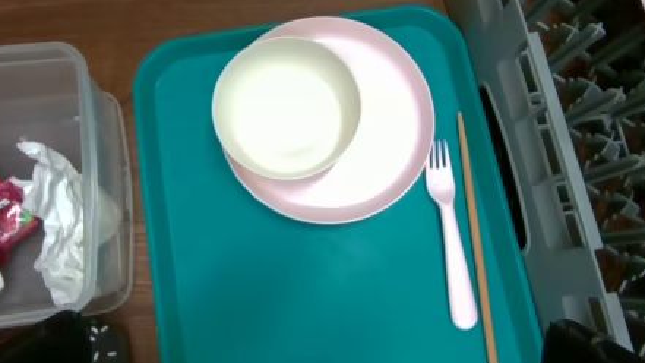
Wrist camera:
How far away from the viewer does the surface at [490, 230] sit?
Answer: About 0.417 meters from the camera.
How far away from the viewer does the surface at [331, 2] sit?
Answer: About 0.452 meters from the camera.
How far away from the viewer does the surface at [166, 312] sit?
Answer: About 0.380 meters from the camera.
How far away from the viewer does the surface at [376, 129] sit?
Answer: About 0.424 meters from the camera.
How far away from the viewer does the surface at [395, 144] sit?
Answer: About 0.421 meters from the camera.
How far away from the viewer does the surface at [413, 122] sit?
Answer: About 0.424 meters from the camera.
